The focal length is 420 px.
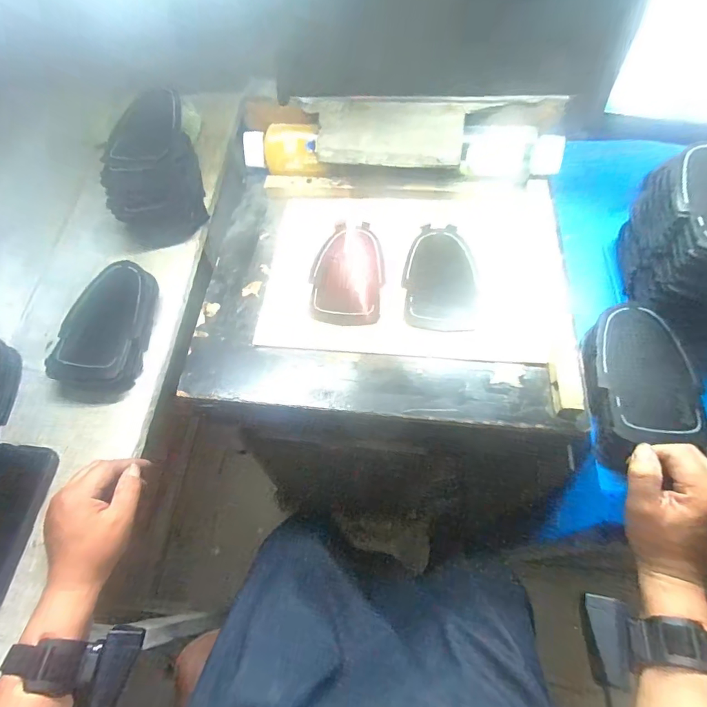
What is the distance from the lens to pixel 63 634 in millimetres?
329

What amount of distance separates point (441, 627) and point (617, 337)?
1.344 feet

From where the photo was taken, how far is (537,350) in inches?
19.05

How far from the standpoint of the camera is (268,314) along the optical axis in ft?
1.71

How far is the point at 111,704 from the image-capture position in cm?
33.8

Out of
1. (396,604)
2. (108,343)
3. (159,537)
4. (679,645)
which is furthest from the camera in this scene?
(159,537)

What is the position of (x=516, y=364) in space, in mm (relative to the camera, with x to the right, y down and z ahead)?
(179, 13, 481)

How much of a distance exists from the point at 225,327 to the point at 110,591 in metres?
0.84

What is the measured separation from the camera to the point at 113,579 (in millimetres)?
940

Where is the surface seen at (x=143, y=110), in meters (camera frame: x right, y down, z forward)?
(-0.297, -0.341, 0.594)

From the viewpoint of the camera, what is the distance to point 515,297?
0.53m

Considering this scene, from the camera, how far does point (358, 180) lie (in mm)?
619

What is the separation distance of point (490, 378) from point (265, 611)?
1.342ft

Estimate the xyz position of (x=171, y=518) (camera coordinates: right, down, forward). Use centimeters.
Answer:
(-47.9, 43.3, 105.0)

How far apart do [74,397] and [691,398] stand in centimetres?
67.6

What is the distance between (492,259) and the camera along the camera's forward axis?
1.831 feet

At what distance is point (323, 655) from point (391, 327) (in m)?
0.40

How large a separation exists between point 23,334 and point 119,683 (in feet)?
1.47

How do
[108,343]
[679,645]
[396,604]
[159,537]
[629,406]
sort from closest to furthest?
[679,645] < [629,406] < [108,343] < [396,604] < [159,537]

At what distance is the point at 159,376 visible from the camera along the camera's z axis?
0.52m

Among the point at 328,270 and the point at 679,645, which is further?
the point at 328,270

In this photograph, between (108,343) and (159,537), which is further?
(159,537)

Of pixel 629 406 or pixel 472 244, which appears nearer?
pixel 629 406
